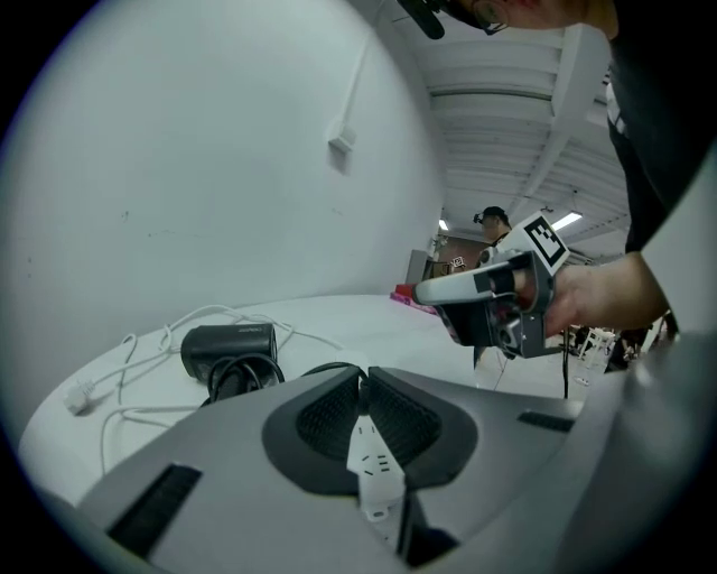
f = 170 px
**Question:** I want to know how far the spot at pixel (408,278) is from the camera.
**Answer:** 142.2 cm.

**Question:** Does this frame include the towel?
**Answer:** No.

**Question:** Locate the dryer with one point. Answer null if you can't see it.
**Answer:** (230,345)

